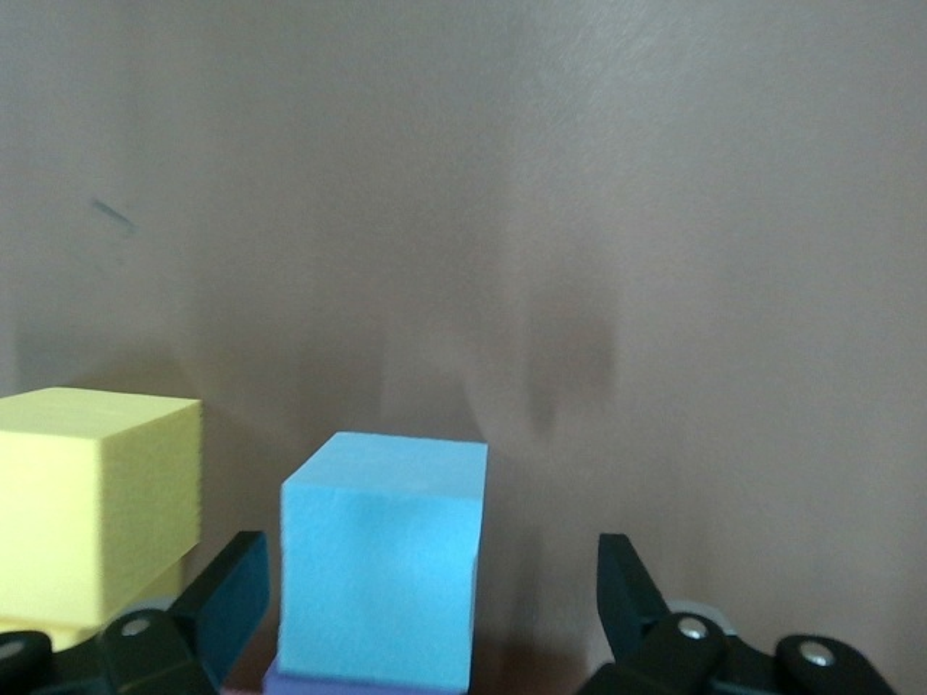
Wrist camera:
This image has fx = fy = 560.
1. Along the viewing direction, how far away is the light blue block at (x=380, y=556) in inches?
Somewhere near 6.2 inches.
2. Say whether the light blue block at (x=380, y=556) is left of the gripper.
Yes.
